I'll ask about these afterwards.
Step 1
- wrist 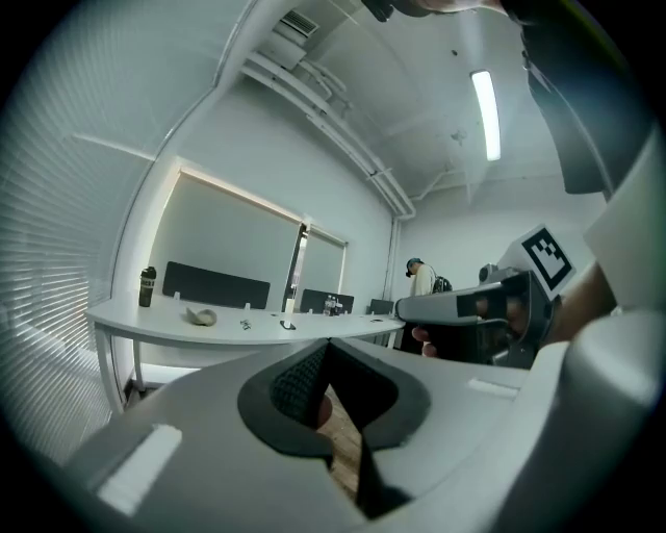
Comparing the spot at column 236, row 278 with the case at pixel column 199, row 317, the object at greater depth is the spot at column 236, row 278.
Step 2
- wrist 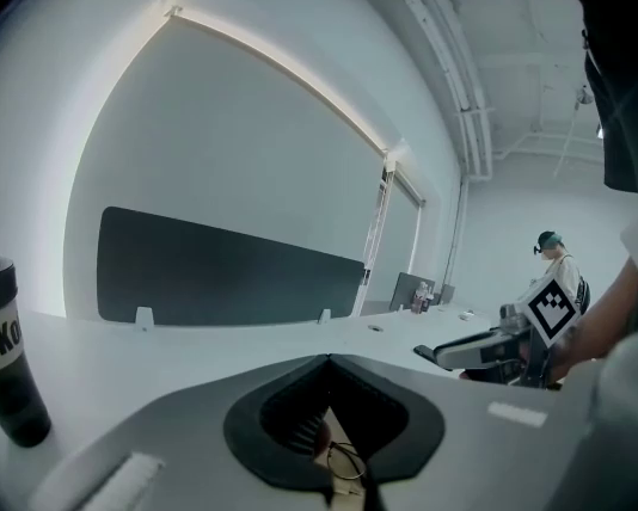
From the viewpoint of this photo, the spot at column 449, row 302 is 2.13 metres away.
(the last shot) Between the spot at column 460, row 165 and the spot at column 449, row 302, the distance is 2.14 metres.
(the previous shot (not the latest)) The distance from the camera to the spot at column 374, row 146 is 2.48 metres.
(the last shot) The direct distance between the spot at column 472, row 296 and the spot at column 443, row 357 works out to 2.90 metres.
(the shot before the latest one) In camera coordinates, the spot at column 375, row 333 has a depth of 1.35 metres.
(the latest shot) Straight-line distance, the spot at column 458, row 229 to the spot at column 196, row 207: 3.02 metres.
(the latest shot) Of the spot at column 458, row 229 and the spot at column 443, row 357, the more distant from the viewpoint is the spot at column 458, row 229.
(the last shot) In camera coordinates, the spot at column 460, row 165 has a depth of 2.22 metres.
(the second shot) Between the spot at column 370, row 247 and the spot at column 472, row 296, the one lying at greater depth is the spot at column 472, row 296.
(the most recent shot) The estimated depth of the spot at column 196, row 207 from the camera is 0.49 metres.
